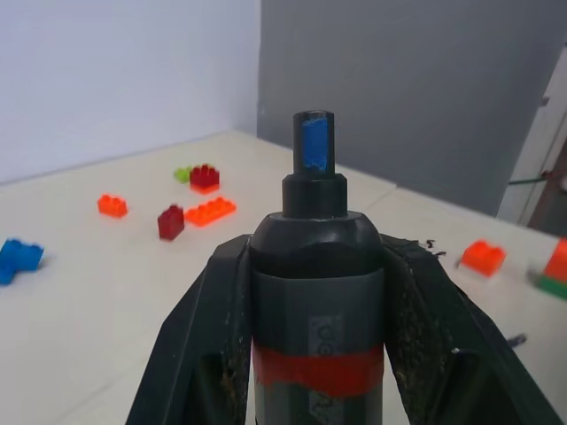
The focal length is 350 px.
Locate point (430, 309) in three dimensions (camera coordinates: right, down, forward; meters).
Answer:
(0.027, 0.018, 0.064)

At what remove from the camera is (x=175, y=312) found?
69 millimetres

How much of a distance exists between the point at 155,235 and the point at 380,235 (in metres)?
0.370

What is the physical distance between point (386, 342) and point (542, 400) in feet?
0.115

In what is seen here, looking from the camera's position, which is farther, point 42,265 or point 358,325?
point 42,265

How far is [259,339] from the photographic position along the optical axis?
3.37 inches

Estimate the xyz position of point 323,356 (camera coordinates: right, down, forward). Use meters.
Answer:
(0.009, 0.032, 0.078)

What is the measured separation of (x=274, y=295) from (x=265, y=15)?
880 millimetres

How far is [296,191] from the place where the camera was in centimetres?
8.4

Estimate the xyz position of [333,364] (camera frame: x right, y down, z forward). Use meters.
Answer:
(0.011, 0.034, 0.079)

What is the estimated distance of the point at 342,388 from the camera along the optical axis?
0.264 ft

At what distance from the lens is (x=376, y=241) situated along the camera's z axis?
8.2 centimetres

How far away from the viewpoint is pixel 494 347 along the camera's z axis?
2.41 inches

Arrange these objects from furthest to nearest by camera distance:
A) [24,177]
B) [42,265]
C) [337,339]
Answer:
[24,177] > [42,265] > [337,339]

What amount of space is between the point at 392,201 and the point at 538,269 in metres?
0.215

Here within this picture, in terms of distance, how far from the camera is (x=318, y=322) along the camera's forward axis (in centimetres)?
7.7

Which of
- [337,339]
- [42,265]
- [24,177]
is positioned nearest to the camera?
[337,339]

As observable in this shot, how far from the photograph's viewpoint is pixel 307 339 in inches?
3.07

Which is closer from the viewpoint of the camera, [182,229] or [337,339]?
[337,339]

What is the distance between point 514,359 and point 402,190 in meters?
0.579

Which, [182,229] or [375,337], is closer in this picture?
[375,337]

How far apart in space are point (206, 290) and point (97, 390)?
23.1cm

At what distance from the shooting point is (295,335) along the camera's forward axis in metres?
0.079
